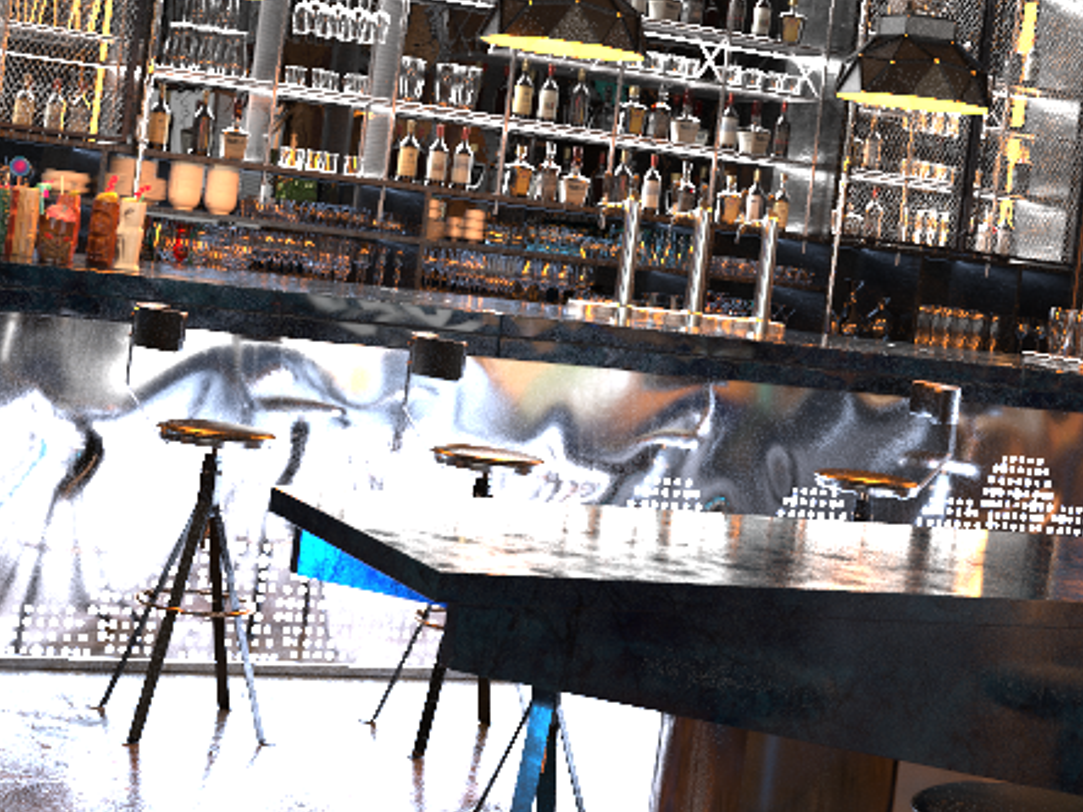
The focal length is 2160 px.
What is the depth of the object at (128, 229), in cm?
646.8
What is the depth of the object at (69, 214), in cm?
662.6
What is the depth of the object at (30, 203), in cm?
654.7
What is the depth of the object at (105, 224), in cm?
656.0
